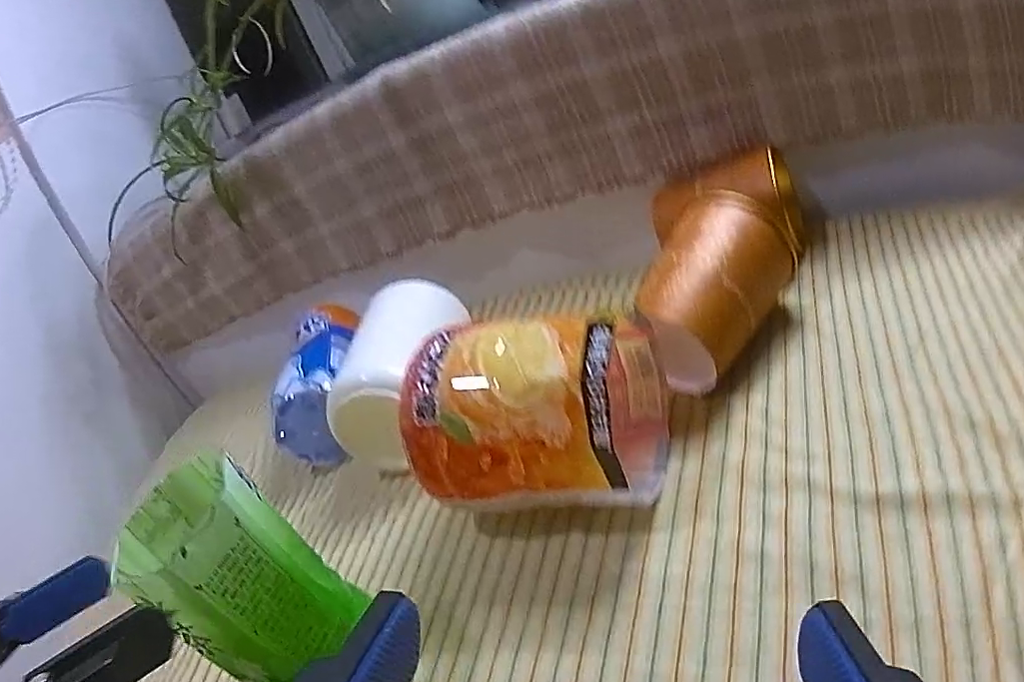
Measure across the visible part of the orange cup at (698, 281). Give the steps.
Physical size ≈ 6.1 cm
Endpoints: (659, 254), (759, 325)
Size in pixels = sqrt((759 - 659)^2 + (325 - 254)^2) = 123 px
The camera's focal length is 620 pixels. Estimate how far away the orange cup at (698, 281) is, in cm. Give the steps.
Depth = focal length * physical size / size in pixels = 620 * 6.1 / 123 = 30.7 cm
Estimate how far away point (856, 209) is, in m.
0.378
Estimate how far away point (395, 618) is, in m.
0.103
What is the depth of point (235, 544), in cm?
16.6
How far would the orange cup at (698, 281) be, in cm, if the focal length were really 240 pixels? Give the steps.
Depth = focal length * physical size / size in pixels = 240 * 6.1 / 123 = 11.9 cm
